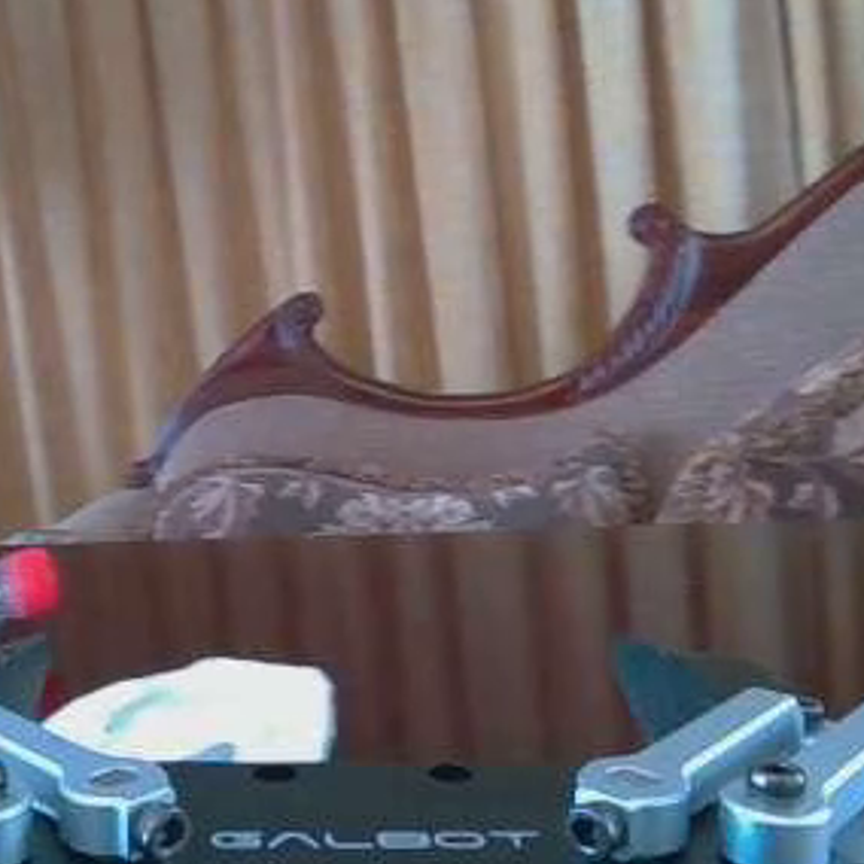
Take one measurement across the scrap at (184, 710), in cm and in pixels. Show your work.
Actual size ~ 9.0 cm
Edges: (59, 710), (336, 710)
Size in the image = 336 - 59 = 277 px
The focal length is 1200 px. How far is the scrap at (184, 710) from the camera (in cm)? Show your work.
Distance = focal length * actual size / size in the image = 1200 * 9.0 / 277 = 39.0 cm
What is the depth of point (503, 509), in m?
1.620
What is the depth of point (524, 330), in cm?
236.2
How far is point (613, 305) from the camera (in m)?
2.263
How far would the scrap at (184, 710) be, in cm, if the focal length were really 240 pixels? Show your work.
Distance = focal length * actual size / size in the image = 240 * 9.0 / 277 = 7.8 cm
